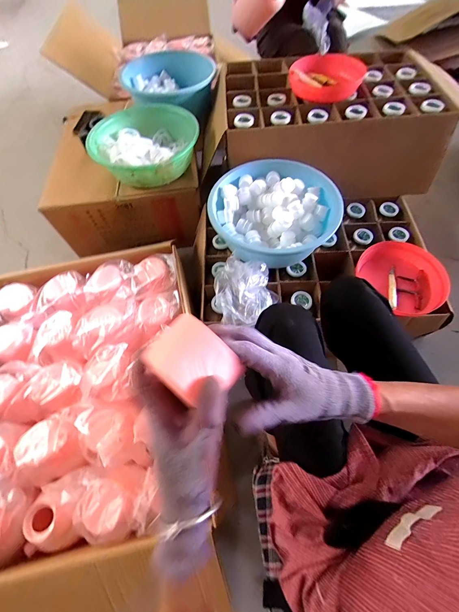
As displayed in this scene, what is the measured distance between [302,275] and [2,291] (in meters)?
0.87

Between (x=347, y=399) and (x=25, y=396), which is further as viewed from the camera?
(x=25, y=396)

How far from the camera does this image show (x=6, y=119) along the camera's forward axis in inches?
68.13

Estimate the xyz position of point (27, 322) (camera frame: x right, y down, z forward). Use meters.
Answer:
(-0.522, 0.044, 0.683)

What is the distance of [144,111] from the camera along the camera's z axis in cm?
100.2

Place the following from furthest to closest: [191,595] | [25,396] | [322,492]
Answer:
1. [25,396]
2. [322,492]
3. [191,595]

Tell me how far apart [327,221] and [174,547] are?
2.872 feet

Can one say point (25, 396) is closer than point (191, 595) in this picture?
No

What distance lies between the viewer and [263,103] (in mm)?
924

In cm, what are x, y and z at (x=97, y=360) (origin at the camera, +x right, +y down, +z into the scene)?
(-30.9, 12.7, 61.8)

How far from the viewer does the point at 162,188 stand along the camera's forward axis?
0.89 m

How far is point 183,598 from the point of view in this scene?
0.21 metres

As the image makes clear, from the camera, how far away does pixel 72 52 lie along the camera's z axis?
1454 millimetres

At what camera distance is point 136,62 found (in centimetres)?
108.0

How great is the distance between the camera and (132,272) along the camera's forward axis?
2.431ft

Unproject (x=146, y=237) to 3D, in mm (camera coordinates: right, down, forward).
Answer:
(-324, -267, 1036)

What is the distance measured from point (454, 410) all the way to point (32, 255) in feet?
4.82

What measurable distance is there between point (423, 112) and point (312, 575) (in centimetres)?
191.6

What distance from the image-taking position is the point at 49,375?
1.989 ft

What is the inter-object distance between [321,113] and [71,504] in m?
1.29

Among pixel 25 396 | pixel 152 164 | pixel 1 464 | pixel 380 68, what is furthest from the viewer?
pixel 380 68

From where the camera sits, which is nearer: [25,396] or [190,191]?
[25,396]

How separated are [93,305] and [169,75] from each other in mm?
1115
